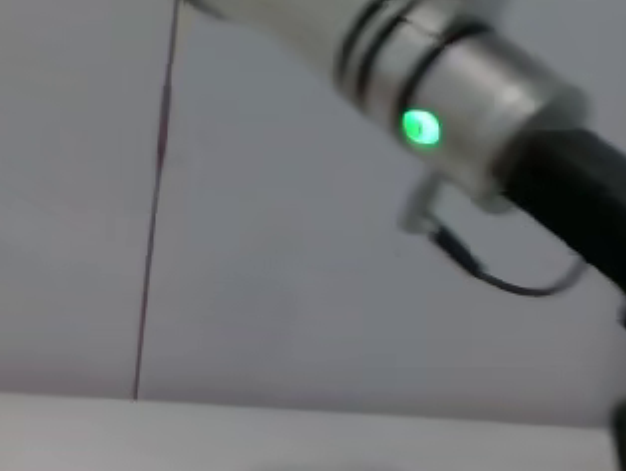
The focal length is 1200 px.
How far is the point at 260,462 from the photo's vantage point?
745 mm

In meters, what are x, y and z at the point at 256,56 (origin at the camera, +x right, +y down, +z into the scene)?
(-0.037, -0.117, 0.789)

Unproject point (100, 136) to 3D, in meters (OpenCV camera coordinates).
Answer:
(-0.138, -0.064, 0.775)

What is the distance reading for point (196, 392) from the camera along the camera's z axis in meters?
0.840

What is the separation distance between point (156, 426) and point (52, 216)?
6.02 inches

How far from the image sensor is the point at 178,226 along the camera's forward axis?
804 mm

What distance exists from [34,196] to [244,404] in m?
0.211

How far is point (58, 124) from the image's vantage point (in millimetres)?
767

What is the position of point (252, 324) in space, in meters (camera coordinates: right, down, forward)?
(-0.042, 0.062, 0.838)

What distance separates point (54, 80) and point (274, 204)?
0.556 feet

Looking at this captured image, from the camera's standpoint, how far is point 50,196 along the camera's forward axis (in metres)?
0.778

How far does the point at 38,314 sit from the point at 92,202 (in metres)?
0.084

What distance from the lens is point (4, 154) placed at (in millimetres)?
764

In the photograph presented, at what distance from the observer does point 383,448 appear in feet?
2.652

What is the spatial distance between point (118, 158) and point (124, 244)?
0.059 m

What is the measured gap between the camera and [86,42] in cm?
75.7

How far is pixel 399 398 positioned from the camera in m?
0.886

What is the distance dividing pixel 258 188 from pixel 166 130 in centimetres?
7.6
